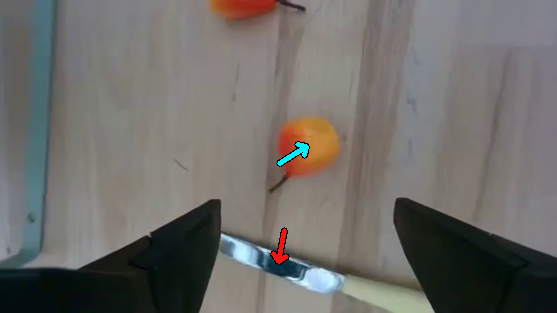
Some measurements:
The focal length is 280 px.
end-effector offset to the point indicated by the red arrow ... Left 11 mm, then down 56 mm, then forward 36 mm
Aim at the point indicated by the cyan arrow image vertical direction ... Up
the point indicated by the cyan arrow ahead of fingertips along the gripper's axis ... 33 mm
